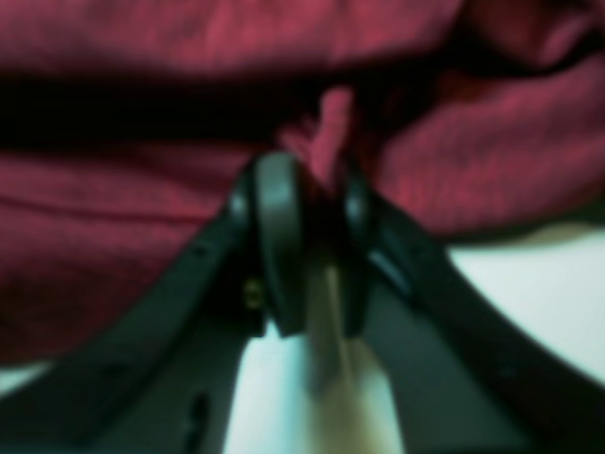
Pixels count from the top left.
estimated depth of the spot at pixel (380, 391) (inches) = 5
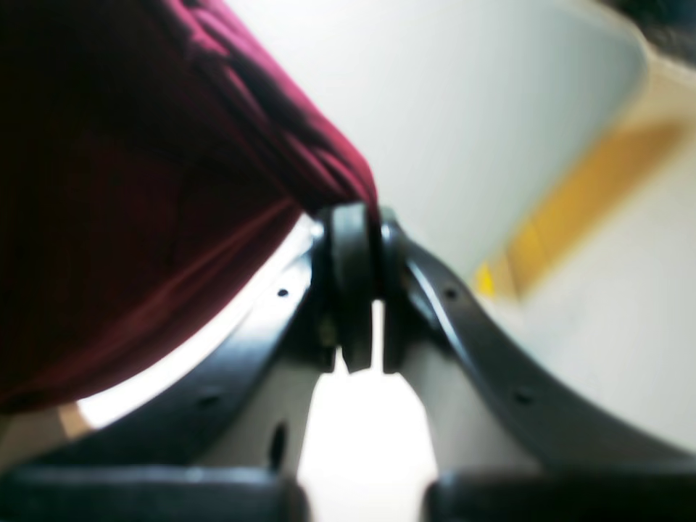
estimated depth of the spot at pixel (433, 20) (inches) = 19
